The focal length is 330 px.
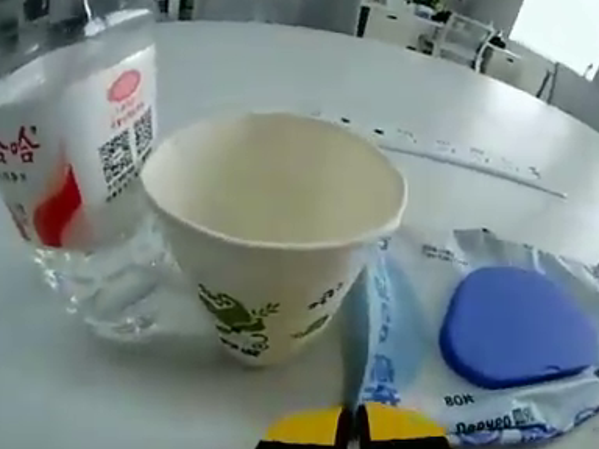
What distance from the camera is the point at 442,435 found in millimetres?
74

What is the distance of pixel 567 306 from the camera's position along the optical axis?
14.8 cm

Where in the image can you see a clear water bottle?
(63, 141)

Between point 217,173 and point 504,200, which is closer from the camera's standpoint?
point 217,173

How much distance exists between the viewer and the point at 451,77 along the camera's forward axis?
575mm

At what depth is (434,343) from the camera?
133 millimetres

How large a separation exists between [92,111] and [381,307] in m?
0.135

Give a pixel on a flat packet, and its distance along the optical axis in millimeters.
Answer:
(406,335), 136 millimeters

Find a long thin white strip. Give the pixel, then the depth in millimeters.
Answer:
[468,156], 297 millimeters

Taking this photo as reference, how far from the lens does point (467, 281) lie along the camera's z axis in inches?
6.07

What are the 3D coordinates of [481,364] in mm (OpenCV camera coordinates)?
(80, 61, 121)

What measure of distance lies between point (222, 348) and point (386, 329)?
0.238ft

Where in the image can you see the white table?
(31, 421)

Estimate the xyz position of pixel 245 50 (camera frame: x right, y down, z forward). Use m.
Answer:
(-0.096, -0.281, 0.477)

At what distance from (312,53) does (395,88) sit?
0.168 metres

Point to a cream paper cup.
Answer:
[273, 242]

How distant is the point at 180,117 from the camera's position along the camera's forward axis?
279 millimetres

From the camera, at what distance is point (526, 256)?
0.576 ft

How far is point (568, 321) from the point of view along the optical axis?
0.140 m

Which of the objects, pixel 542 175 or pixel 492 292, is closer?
pixel 492 292

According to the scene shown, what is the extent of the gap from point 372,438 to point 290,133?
0.331ft

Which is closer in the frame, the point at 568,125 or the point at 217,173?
the point at 217,173
